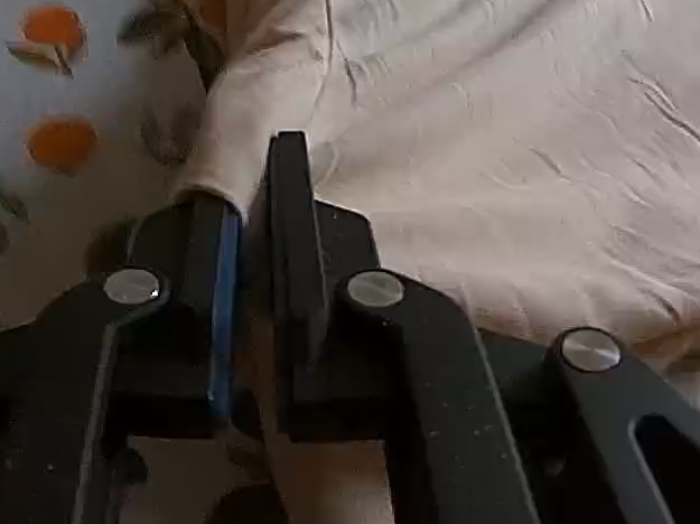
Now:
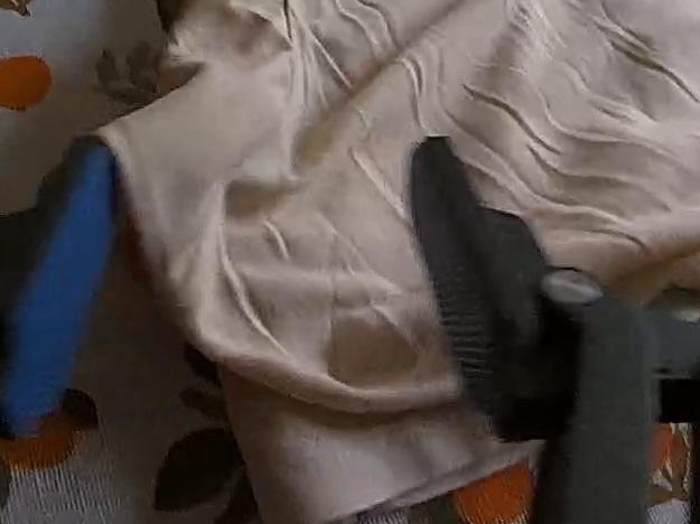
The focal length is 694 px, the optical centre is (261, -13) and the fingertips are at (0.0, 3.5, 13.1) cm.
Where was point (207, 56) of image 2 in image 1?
[250, 114]
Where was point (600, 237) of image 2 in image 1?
[633, 302]
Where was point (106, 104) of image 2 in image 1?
[152, 168]
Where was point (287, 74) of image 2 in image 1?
[328, 130]
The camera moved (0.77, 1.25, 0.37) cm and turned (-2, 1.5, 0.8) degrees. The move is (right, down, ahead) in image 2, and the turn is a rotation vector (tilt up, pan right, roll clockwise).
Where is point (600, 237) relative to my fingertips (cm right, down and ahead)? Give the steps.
In image 1: (633, 302)
Lens distortion: too large to triangulate
Depth by eye: about 15.5 cm
Right of the camera: about 8.8 cm
Down from the camera: about 6.5 cm
Offset = (right, down, depth) - fingertips = (8.8, 6.5, 15.5) - (0.0, 3.5, 13.1) = (8.8, 3.0, 2.4) cm
If I closed now, would that point be between the fingertips? no
